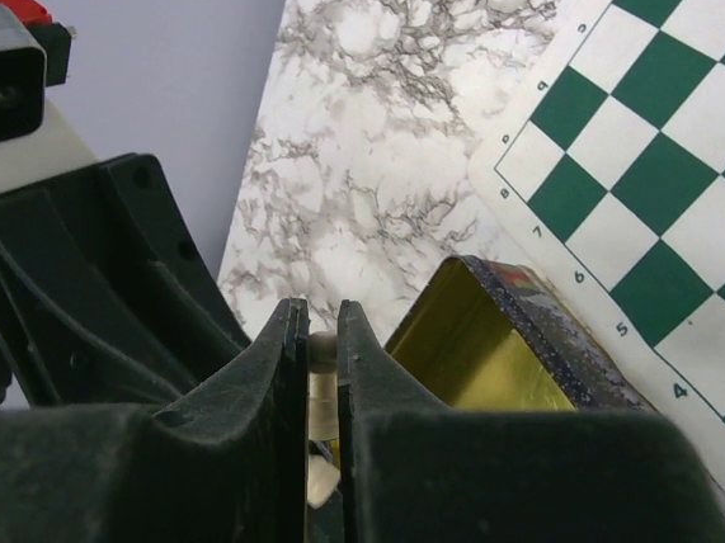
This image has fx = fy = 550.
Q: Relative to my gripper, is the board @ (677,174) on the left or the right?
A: right
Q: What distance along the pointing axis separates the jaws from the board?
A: ~4.2 inches
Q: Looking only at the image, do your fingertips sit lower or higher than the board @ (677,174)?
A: lower
